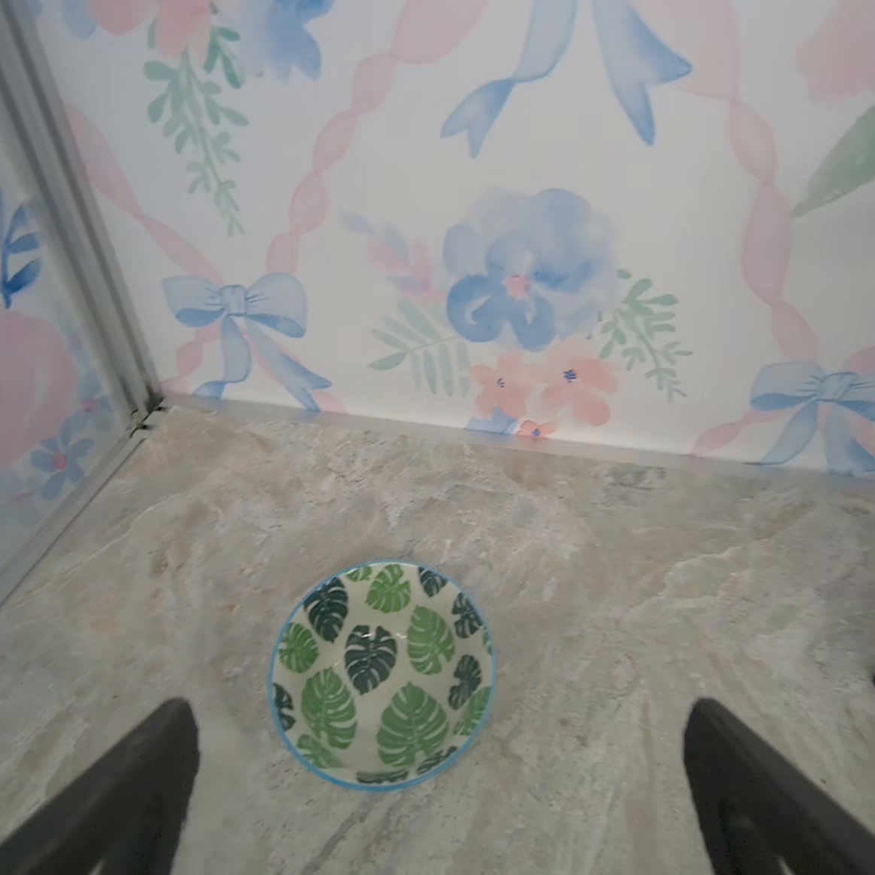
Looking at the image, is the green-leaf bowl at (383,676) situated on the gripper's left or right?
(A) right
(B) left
(B) left
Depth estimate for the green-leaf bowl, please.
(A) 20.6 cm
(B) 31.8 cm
(B) 31.8 cm
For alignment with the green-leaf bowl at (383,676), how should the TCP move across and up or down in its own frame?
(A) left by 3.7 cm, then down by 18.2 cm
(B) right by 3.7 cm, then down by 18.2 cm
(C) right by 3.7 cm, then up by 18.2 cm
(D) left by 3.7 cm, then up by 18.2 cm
(A) left by 3.7 cm, then down by 18.2 cm
